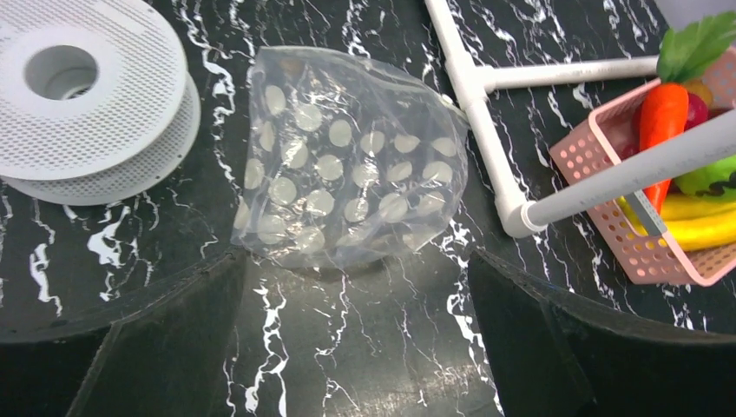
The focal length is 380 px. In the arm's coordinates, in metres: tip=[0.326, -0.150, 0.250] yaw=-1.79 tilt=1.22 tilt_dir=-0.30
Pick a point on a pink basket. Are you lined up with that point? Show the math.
Pink basket: at (655, 262)
Spot straight below the gripper: (307, 307)
Offset right in the picture ≈ 0.370 m
Offset up in the picture ≈ 0.048 m
Picture right, in the arm's axes = (cos(yaw), sin(yaw)) = (cos(-1.79), sin(-1.79)) = (-0.217, -0.976)
Picture up, in the arm's axes = (-sin(yaw), cos(yaw)) = (0.976, -0.217)
Move = offset right × picture right + offset up × picture up = 0.370 × (-0.217, -0.976) + 0.048 × (0.976, -0.217) = (-0.033, -0.372) m
Target = tip + move = (0.326, -0.150) + (-0.033, -0.372) = (0.293, -0.522) m
Length of the move = √((-0.033)² + (-0.372)²) = 0.373 m
Lined up (within 0.02 m)? 0.373 ≥ 0.02, so no
